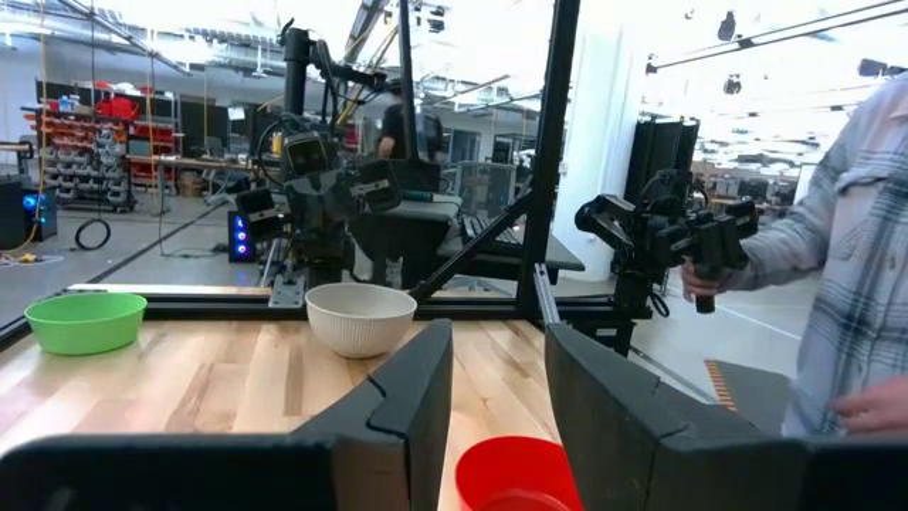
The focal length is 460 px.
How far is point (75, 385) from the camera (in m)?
0.483
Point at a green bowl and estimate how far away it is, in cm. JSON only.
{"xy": [82, 324], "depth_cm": 52.9}
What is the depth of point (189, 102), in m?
4.180
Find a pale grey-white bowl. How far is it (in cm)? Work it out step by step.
Pixel: (376, 327)
Opposite edges: (309, 320), (412, 320)
Size in the image = 412 - 309 = 103 px
Physical size ≈ 13.2 cm
Distance from the camera = focal length * physical size / size in the image = 460 * 13.2 / 103 = 59.0 cm
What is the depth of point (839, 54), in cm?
343.8
